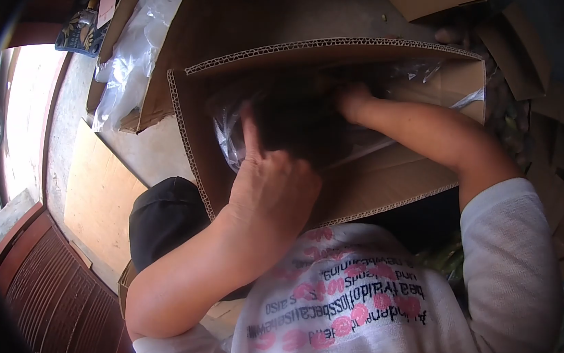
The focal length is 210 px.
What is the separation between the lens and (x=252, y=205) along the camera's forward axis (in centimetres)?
14.7

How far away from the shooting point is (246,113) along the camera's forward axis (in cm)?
20.0

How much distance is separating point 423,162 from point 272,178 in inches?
10.69

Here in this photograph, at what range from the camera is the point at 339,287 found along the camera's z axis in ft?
0.638

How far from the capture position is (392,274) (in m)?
0.172

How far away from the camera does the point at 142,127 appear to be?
344 mm

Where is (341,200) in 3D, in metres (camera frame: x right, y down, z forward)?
(0.066, 0.027, 0.228)

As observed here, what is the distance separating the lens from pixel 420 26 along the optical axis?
0.471 meters

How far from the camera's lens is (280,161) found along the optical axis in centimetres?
17.3

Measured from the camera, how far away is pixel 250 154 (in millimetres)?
181

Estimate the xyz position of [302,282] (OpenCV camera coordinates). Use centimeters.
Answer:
(2.1, 12.0, 21.6)

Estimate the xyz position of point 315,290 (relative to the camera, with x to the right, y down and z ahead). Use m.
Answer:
(0.034, 0.124, 0.203)

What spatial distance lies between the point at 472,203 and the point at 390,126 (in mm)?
154

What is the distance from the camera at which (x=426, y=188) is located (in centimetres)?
21.6
